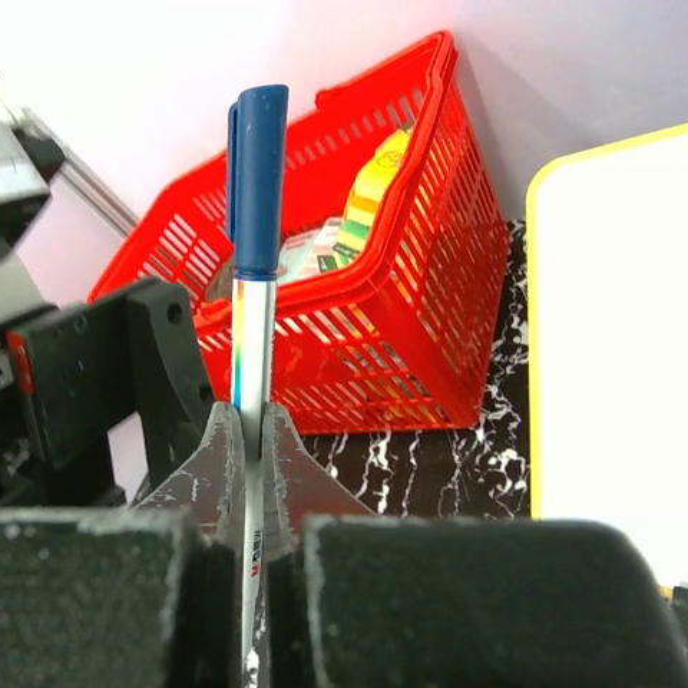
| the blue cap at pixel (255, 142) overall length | 4.3 centimetres |
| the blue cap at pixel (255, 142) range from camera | 12.7 centimetres |
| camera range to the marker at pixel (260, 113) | 12.6 centimetres |
